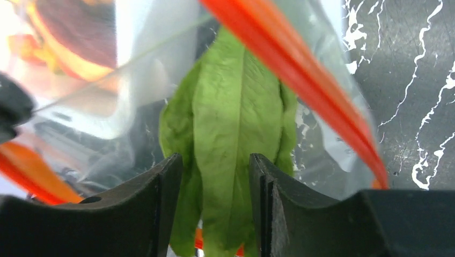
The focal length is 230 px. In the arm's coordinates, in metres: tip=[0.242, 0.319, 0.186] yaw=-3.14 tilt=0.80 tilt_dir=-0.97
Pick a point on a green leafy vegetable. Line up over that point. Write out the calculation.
Green leafy vegetable: pixel (236, 134)
Going straight down, the gripper lands at: (214, 157)
Gap right in the picture ≈ 0.009 m
Gap up in the picture ≈ 0.013 m
Picture right, in the arm's axes = (cos(yaw), sin(yaw)) = (cos(-3.14), sin(-3.14)) = (-1.000, -0.002)
Picture up, in the arm's axes = (-sin(yaw), cos(yaw)) = (0.002, -1.000)
Move = gap right × picture right + gap up × picture up = 0.009 × (-1.000, -0.002) + 0.013 × (0.002, -1.000) = (-0.009, -0.013) m
Goal = tip + move = (0.242, 0.319) + (-0.009, -0.013) = (0.233, 0.306) m
Length of the move = √((-0.009)² + (-0.013)²) = 0.016 m
Lined up to begin with (within 0.02 m)? 0.016 < 0.02, so yes
